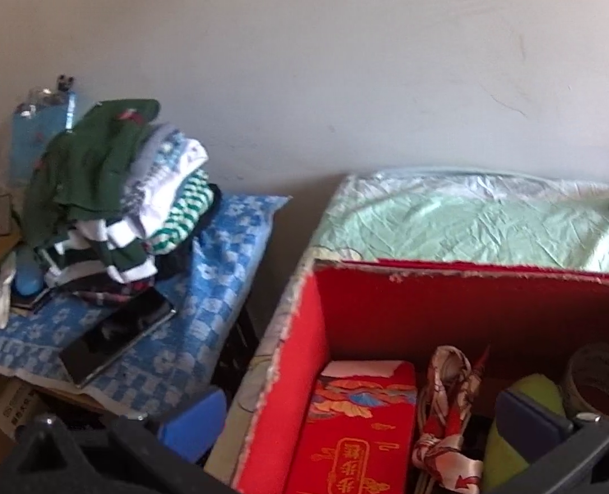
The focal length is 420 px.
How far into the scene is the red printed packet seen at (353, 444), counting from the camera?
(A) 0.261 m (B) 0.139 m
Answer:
A
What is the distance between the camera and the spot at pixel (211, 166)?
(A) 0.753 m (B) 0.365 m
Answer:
A
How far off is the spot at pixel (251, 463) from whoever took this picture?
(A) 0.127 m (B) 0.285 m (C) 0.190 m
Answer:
C
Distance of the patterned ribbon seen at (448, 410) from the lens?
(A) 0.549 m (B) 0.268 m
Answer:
B
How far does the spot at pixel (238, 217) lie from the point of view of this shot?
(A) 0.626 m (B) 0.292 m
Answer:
A
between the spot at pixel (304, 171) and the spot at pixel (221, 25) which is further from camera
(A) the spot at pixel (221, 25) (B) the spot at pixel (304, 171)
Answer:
B
